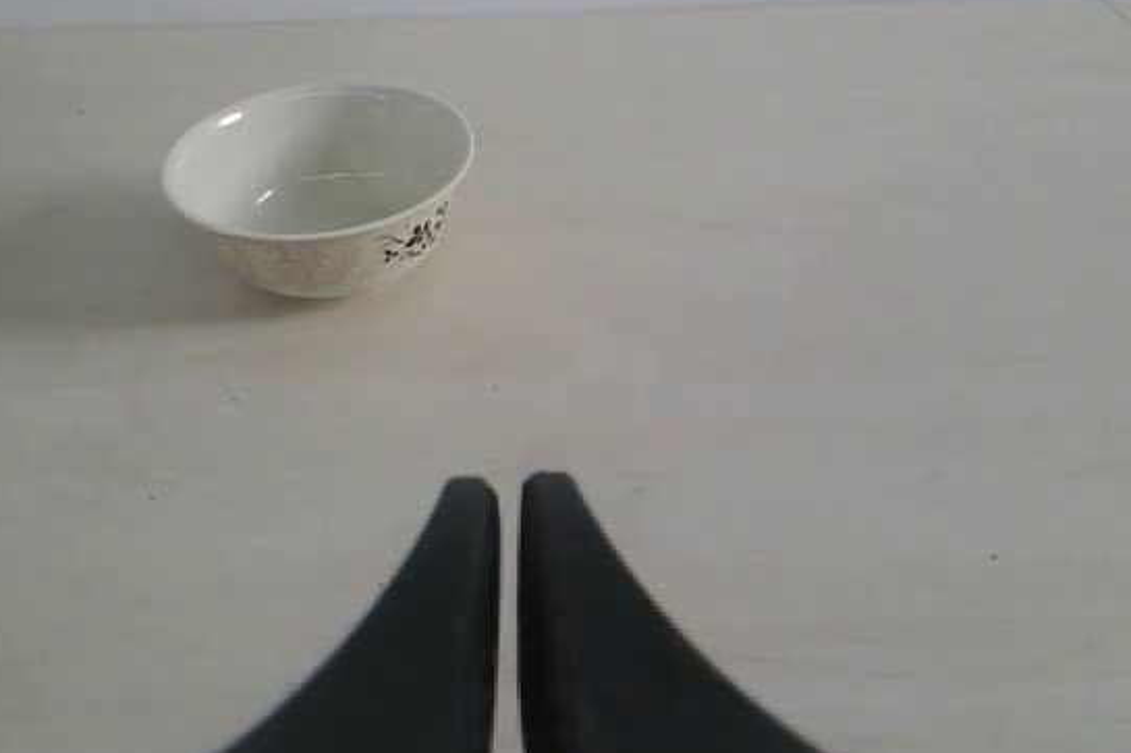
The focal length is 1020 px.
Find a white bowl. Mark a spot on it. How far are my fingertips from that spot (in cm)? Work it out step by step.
Where the fingertips would meet: at (509, 547), depth ≈ 12.0 cm
White bowl: at (320, 187), depth ≈ 47.2 cm
Forward = object depth − fingertip depth = 47.2 − 12.0 = 35.2 cm
Right of the fingertips ≈ -8.9 cm
Down from the fingertips ≈ -7.3 cm
Distance = √(forward² + right² + down²) = √(35.2² + (-8.9)² + (-7.3)²) = 37.0 cm
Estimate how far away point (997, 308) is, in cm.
41.5
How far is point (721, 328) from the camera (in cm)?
40.7
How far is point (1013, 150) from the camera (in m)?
0.518
